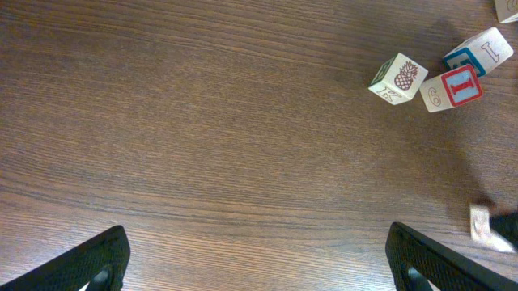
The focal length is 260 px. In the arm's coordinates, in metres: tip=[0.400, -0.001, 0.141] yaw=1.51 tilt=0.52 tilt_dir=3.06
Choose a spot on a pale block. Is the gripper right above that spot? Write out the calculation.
Pale block: pixel (484, 51)
Going straight down, the gripper lands at: (256, 192)
Error right in the image ~ 0.196 m
Error up in the image ~ 0.126 m
Image right, in the arm's axes = (cos(yaw), sin(yaw)) = (cos(1.51), sin(1.51)) = (0.061, 0.998)
Image up, in the arm's axes = (-sin(yaw), cos(yaw)) = (-0.998, 0.061)
Move = error right * image right + error up * image up = 0.196 * (0.061, 0.998) + 0.126 * (-0.998, 0.061) = (-0.114, 0.203) m
Goal = tip + move = (0.400, -0.001) + (-0.114, 0.203) = (0.286, 0.202) m
Distance to move = sqrt((-0.114)**2 + 0.203**2) = 0.233 m
Lined up (within 0.02 m)? 0.233 >= 0.02, so no
